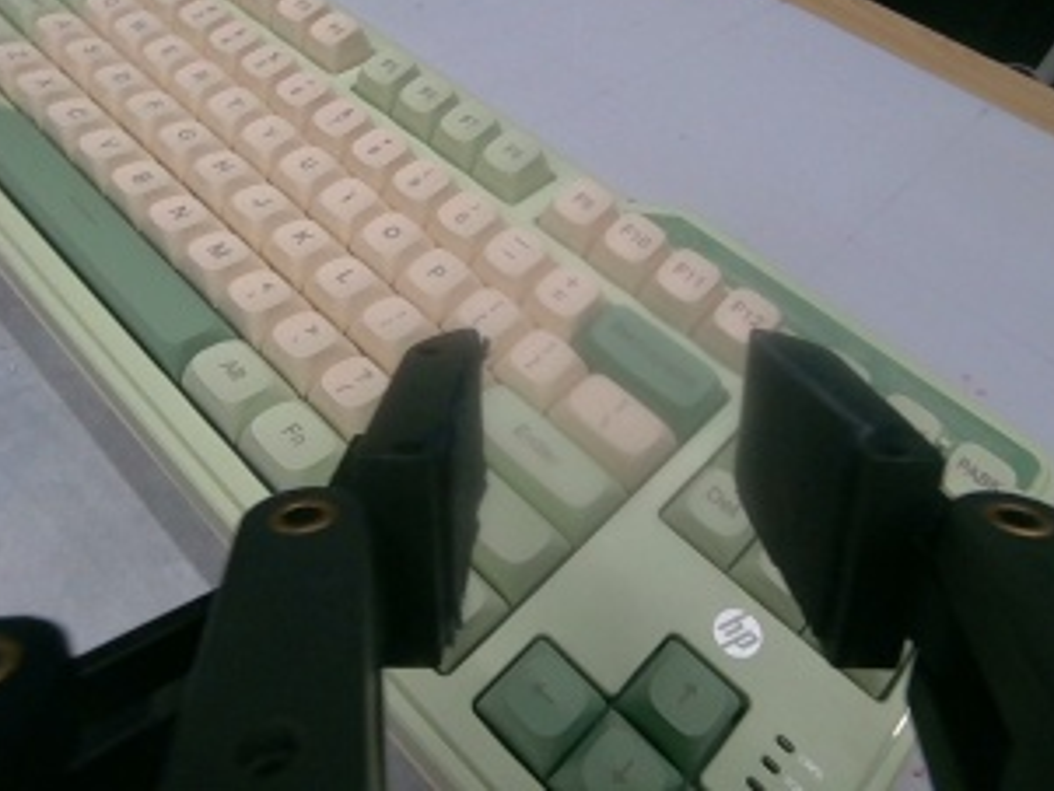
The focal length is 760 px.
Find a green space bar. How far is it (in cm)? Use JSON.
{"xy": [127, 274], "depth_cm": 19.0}
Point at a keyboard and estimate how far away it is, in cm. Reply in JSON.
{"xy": [257, 204], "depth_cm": 20.8}
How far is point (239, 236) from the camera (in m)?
0.21
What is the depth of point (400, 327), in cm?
18.8
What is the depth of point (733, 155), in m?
0.31
